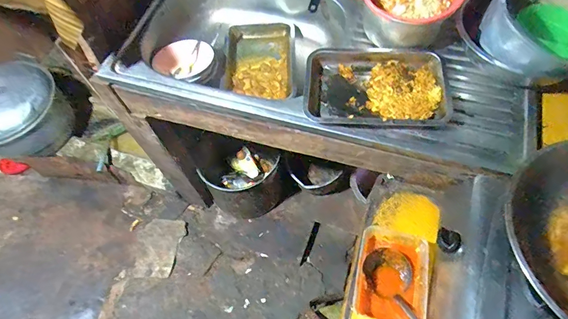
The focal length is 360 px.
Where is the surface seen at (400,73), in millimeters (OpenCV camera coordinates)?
(257, -191, 786)

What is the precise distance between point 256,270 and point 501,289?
974 millimetres

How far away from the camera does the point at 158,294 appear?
4.328 ft

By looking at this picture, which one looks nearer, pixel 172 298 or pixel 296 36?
pixel 296 36

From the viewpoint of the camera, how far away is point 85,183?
1.53 meters

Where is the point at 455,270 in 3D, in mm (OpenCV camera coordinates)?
(301, 195, 626)

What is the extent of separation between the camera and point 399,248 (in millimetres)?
689

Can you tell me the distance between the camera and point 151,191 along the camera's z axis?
1529 millimetres

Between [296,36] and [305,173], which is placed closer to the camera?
[296,36]

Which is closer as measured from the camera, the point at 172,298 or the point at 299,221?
the point at 172,298

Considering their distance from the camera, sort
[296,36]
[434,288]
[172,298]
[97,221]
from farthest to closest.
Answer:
[97,221] → [172,298] → [296,36] → [434,288]

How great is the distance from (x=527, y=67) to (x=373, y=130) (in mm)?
307

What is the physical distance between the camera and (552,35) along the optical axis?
2.214ft

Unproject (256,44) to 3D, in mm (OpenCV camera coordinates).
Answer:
(-80, -341, 1055)

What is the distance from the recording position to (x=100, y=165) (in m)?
1.42

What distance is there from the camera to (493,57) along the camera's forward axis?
2.383 feet

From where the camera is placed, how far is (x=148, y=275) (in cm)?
134.6

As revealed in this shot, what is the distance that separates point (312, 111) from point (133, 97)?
46.2cm

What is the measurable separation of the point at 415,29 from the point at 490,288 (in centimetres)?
51.9

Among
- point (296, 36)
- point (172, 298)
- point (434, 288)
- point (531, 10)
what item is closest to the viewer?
point (434, 288)

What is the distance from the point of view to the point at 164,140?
1128 mm

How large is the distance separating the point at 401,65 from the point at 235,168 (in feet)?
2.94

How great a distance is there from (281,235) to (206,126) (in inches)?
26.89
